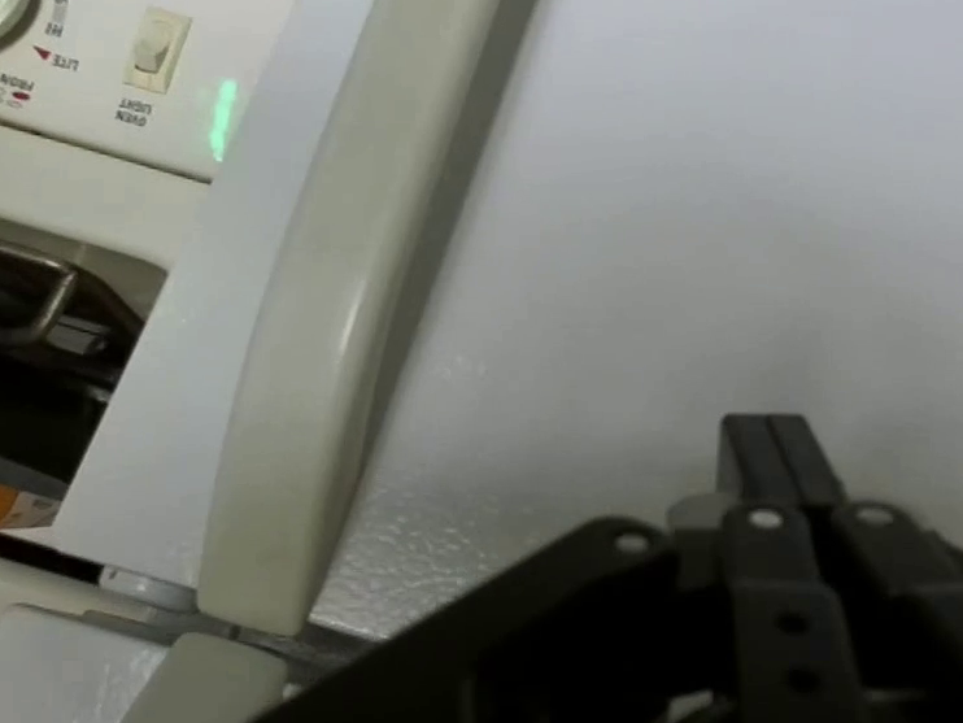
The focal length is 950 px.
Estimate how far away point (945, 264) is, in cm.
23.0
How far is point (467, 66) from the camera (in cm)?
21.7
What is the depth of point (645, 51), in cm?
24.1
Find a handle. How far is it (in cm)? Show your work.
Pixel: (290, 466)
Opposite edges: (284, 238), (404, 275)
Size in the image = sqrt((404 - 284)**2 + (275 - 238)**2) = 126 px
Physical size ~ 2.7 cm
Distance = focal length * physical size / size in the image = 950 * 2.7 / 126 = 20.4 cm
